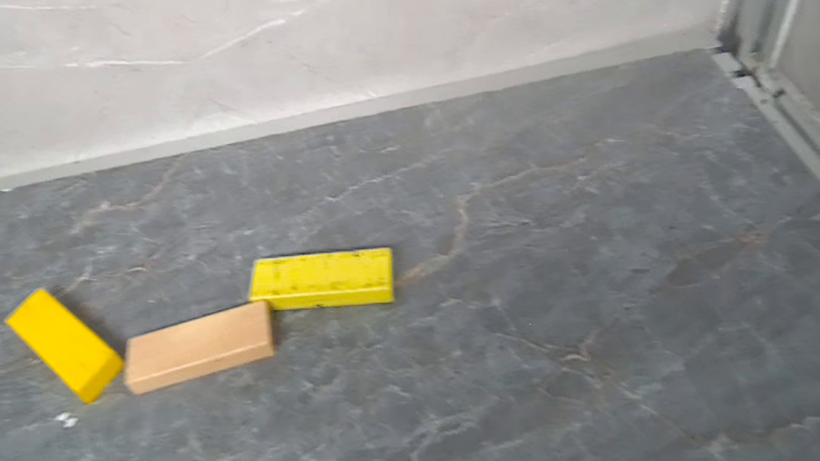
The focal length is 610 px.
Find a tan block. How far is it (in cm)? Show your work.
Location: (200, 348)
Edge pixels: (126, 369), (272, 326)
Apparent size = √((272 − 126)² + (369 − 326)²) = 152 px
Physical size ≈ 9.1 cm
Depth = focal length × physical size ÷ apparent size = 610 × 9.1 ÷ 152 = 36.5 cm
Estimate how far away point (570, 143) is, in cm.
43.6
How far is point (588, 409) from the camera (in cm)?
31.0
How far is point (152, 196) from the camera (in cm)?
49.0
